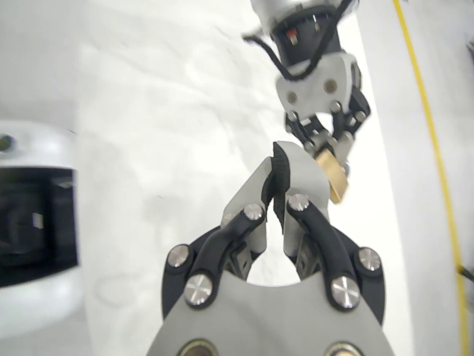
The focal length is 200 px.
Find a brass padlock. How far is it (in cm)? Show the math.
Location: (335, 174)
Endpoints: (324, 150), (342, 197)
Apparent size = √((342 − 324)² + (197 − 150)²) = 50 px
Actual size ≈ 4.8 cm
Distance from the camera = focal length × actual size / apparent size = 200 × 4.8 / 50 = 19.2 cm
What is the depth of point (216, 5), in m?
0.396
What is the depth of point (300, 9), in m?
0.156
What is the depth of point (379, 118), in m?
1.547
